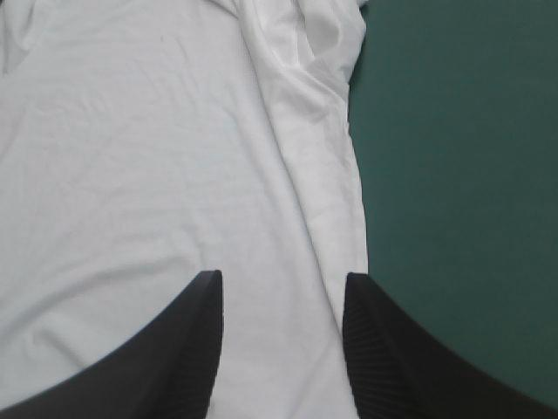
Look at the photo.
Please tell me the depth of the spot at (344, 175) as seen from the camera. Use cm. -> 41 cm or so.
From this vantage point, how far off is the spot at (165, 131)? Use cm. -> Roughly 46 cm.
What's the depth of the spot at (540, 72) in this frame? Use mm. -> 411 mm, roughly.
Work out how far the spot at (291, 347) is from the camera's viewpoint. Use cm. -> Looks like 36 cm.
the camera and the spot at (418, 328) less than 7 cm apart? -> No
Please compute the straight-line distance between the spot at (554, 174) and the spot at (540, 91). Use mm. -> Around 84 mm.
